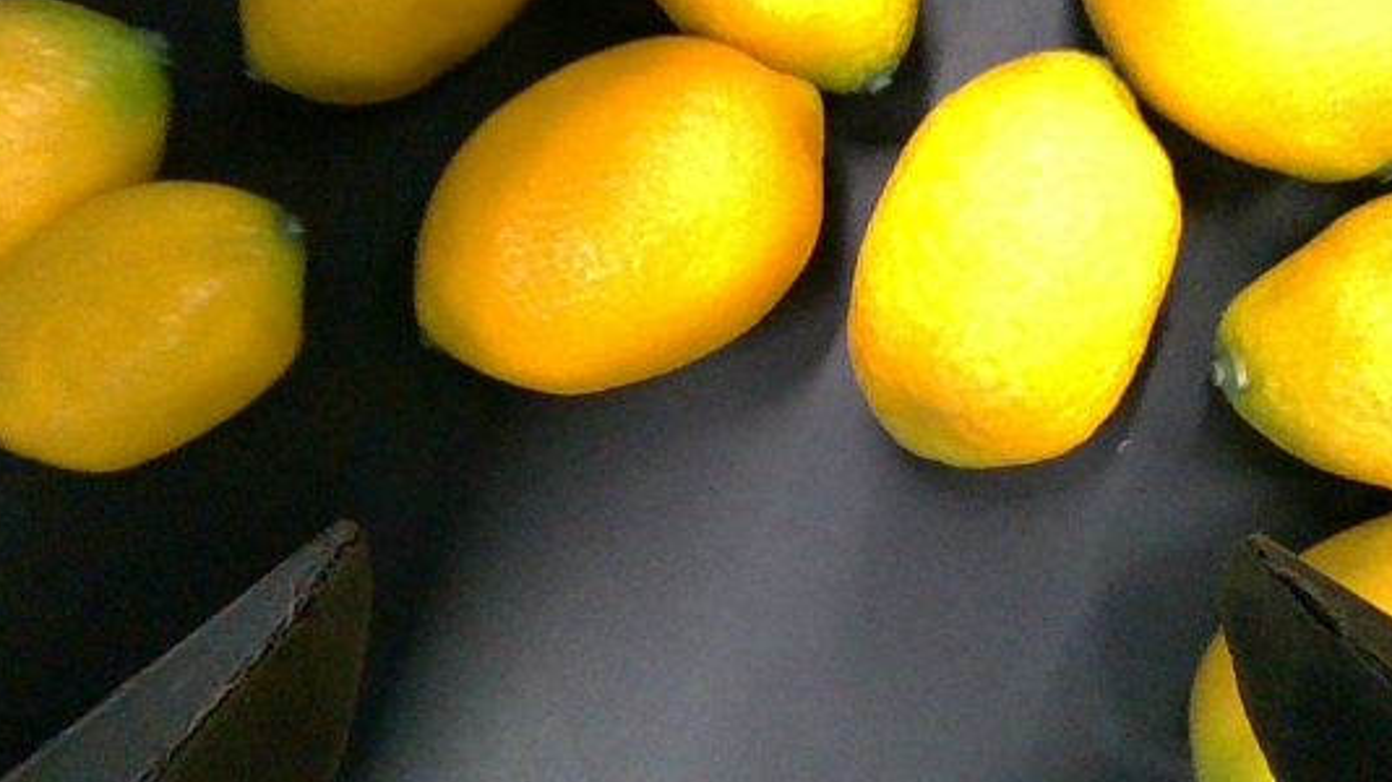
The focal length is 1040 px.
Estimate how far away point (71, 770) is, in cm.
6.6
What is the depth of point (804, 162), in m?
0.188
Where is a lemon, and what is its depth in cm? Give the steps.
Position in the image: (1017, 246)
Edges: (948, 462), (1083, 56)
Apparent span = √((1083 - 948)² + (462 - 56)²) = 428 px
Physical span ≈ 7.5 cm
Depth = focal length · physical span / apparent span = 1040 · 7.5 / 428 = 18.2 cm
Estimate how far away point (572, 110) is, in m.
0.184
